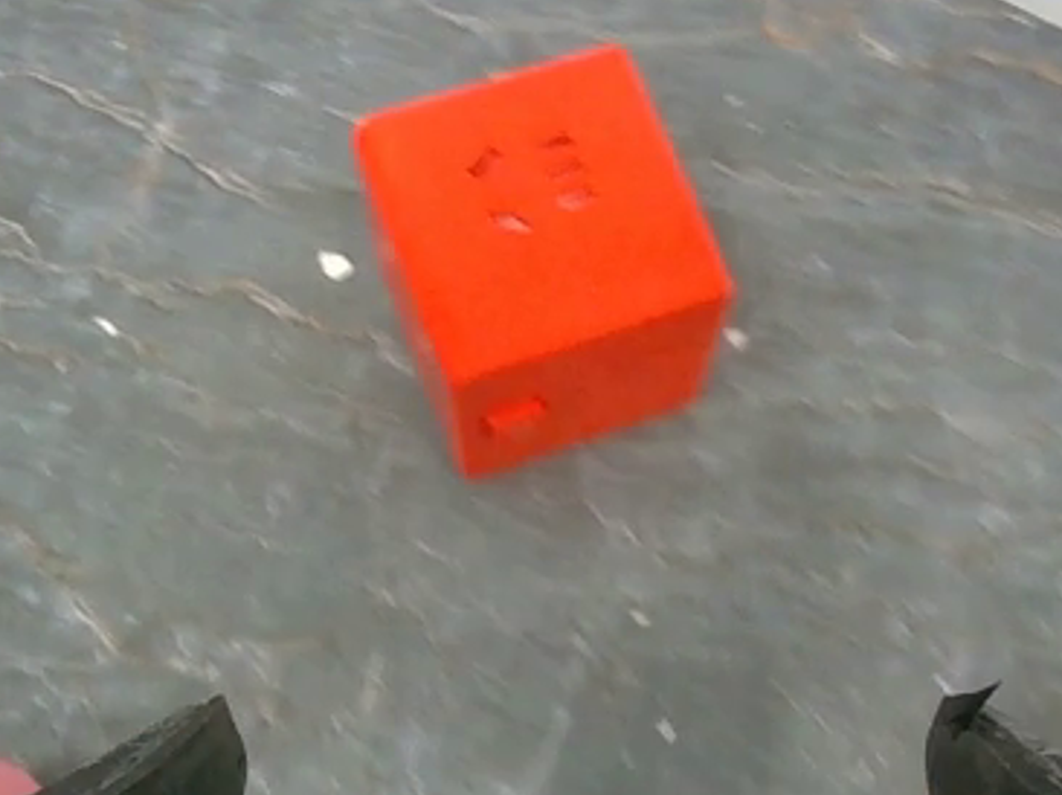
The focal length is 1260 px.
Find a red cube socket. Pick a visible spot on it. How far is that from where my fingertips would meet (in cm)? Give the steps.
Where the fingertips would meet: pixel (584, 728), depth: about 15.0 cm
Red cube socket: pixel (546, 242), depth: about 24.1 cm
Ahead = object depth - fingertip depth = 24.1 - 15.0 = 9.1 cm
Right of the fingertips: about -0.8 cm
Down from the fingertips: about -8.3 cm
Straight-line distance = sqrt(ahead^2 + right^2 + down^2) = sqrt(9.1^2 + (-0.8)^2 + (-8.3)^2) = 12.3 cm
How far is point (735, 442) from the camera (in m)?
0.296
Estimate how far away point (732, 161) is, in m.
0.315
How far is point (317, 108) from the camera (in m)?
0.312
